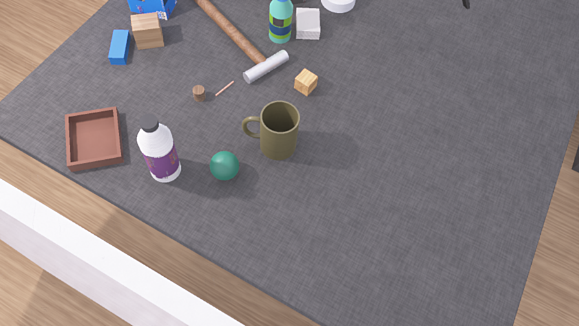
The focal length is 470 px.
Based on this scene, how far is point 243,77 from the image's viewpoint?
3.437 feet

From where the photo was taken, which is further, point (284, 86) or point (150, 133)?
point (284, 86)

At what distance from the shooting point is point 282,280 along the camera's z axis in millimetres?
849

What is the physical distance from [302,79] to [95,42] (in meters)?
0.48

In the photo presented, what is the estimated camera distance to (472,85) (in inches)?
42.78

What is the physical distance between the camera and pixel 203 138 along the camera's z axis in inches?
38.46

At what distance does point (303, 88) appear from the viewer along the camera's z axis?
40.54 inches

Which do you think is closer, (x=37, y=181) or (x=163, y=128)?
(x=163, y=128)

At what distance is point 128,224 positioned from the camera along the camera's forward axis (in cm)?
153.9

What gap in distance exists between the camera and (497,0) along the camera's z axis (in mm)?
1224

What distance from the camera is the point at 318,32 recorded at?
1.10 meters

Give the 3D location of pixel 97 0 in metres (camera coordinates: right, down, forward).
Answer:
(-0.807, -0.682, 1.990)

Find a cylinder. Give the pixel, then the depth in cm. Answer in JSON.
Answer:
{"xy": [199, 93], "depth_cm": 99.7}

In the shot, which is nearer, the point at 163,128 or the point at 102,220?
the point at 163,128

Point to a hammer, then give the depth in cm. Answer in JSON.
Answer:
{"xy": [244, 44], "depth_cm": 107.0}

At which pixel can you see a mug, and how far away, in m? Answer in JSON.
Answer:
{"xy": [276, 121], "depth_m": 0.967}

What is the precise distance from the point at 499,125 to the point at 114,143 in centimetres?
81.6

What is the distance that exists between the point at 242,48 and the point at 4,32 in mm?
1325

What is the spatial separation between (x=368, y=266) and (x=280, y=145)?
27.8cm

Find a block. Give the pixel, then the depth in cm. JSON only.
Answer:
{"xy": [119, 47], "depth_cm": 104.5}

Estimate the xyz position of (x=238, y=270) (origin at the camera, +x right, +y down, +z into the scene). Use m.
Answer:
(-0.092, 0.192, 0.853)
